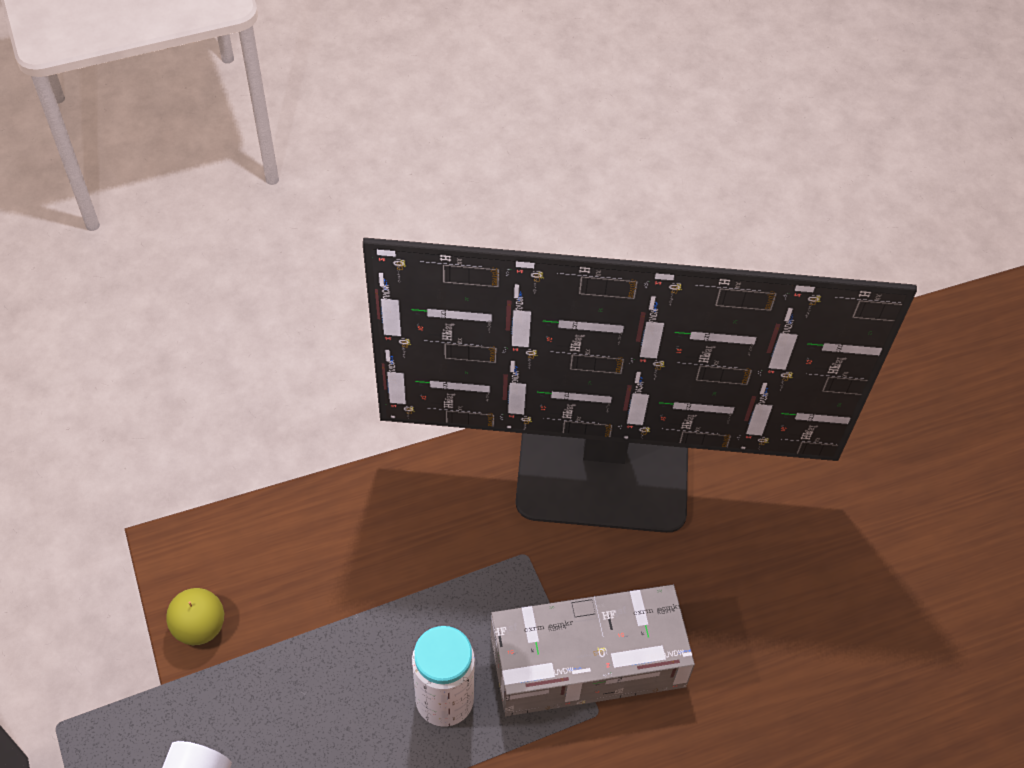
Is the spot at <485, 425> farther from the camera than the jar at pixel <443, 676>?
Yes
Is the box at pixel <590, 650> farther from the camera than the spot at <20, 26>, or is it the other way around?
Farther: the spot at <20, 26>
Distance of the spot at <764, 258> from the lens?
Its depth is about 2.82 m.
